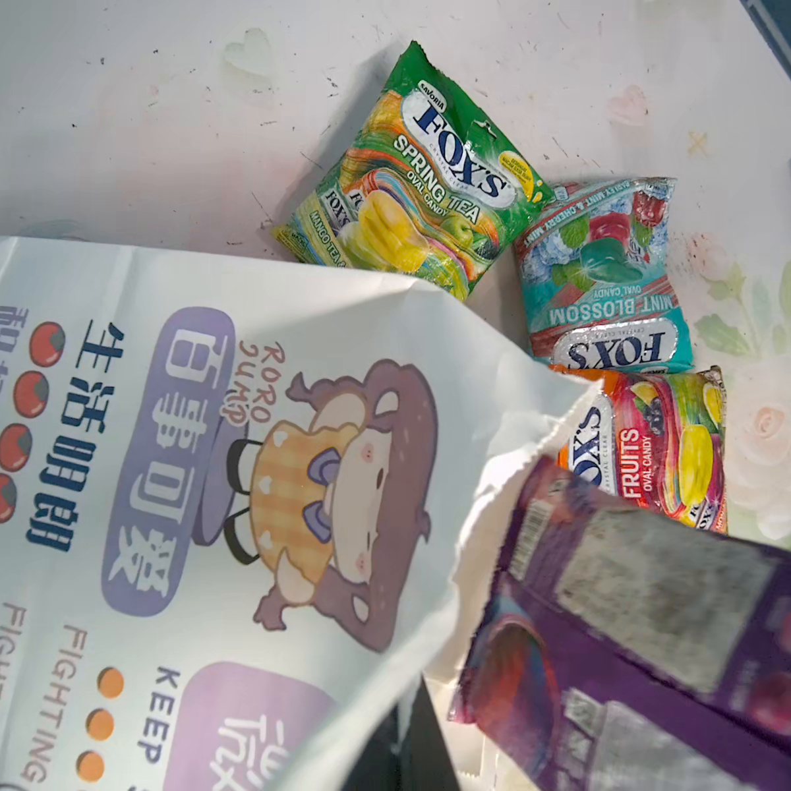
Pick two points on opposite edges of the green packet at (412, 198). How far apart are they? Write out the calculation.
True size ≈ 11.3 cm
Edge pixels: (352, 145), (489, 266)
Apparent size = sqrt((489 - 352)^2 + (266 - 145)^2) = 183 px
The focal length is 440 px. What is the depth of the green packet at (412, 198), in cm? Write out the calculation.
Distance from the camera = focal length * true size / apparent size = 440 * 11.3 / 183 = 27.2 cm
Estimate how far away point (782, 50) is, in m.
0.403
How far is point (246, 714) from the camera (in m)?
0.116
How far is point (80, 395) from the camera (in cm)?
15.0
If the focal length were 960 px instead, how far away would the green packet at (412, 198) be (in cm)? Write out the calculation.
Distance from the camera = focal length * true size / apparent size = 960 * 11.3 / 183 = 59.3 cm
